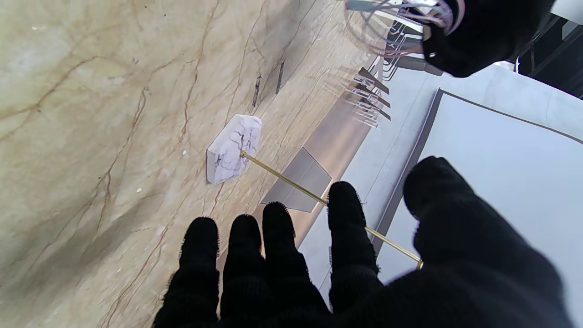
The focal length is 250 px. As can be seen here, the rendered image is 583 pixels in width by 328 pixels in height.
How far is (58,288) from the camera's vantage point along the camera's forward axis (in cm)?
18.4

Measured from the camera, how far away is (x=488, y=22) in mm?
209

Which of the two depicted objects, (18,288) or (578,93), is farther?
(578,93)

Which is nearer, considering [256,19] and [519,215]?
[256,19]

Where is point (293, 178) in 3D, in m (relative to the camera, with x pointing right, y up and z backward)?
(0.006, -0.038, -0.667)

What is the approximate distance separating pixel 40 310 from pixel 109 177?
114 millimetres

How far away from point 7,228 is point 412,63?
126.5cm

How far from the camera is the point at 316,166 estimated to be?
701 mm

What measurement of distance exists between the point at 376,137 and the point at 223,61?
0.68m

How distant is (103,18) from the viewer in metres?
0.12

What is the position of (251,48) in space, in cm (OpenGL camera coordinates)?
(-3.9, 11.4, -24.4)

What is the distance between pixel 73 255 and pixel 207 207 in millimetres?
167

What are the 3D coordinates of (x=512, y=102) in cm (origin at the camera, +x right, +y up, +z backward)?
(90.7, 25.2, -100.8)

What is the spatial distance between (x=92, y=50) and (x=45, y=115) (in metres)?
0.04

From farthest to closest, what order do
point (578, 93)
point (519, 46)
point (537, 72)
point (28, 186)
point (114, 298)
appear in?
point (537, 72)
point (578, 93)
point (114, 298)
point (519, 46)
point (28, 186)

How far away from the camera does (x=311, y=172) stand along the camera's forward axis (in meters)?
0.69

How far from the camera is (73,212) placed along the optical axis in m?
0.16

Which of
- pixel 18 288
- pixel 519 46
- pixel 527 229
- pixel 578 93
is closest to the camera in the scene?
pixel 18 288

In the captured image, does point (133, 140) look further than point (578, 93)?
No

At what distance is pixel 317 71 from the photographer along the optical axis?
45.6 centimetres

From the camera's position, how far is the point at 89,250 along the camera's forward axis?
19.2 centimetres

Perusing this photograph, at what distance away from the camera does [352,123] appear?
2.712 ft

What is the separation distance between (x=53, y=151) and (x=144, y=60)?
0.07 metres
